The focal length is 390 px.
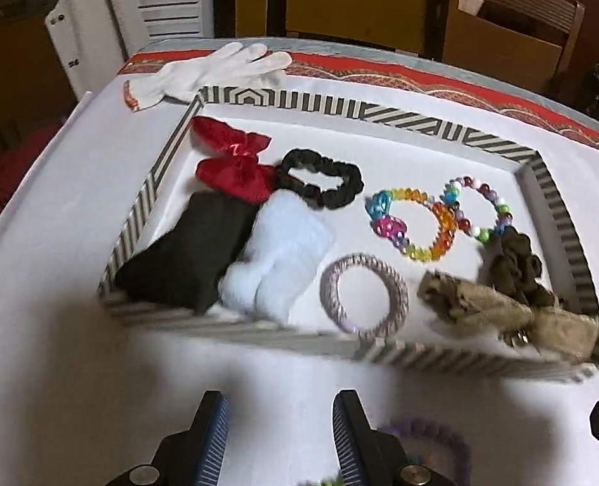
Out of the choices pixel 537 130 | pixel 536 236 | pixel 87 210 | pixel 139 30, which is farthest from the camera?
pixel 139 30

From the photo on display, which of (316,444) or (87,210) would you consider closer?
(316,444)

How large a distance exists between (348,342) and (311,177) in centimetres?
15.8

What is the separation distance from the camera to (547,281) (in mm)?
274

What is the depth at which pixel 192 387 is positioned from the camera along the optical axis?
0.20 metres

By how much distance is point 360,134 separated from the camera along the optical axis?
1.163 feet

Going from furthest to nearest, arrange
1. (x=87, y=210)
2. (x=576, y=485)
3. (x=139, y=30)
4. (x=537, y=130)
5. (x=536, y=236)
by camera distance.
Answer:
(x=139, y=30) → (x=537, y=130) → (x=536, y=236) → (x=87, y=210) → (x=576, y=485)

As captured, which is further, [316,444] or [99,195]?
[99,195]

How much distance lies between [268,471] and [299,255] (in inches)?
4.68

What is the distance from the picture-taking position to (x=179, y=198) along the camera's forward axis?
0.29 m

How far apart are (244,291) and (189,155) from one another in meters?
0.17

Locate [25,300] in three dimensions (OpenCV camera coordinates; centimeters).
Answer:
(-19.2, 3.4, 22.3)

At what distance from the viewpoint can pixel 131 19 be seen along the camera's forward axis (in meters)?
0.74

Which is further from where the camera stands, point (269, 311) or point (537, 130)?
point (537, 130)

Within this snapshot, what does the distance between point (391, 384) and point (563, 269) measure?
18.5 centimetres

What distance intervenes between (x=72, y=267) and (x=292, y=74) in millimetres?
325

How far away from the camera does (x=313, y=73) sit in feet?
1.45

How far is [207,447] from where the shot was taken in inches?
3.31

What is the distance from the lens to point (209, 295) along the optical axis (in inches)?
7.60

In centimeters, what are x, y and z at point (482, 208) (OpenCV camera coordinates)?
(16.0, -3.4, 31.6)

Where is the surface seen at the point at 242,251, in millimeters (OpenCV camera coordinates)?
(-32, 5, 219)

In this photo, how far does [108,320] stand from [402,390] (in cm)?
18.6

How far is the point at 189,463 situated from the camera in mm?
75
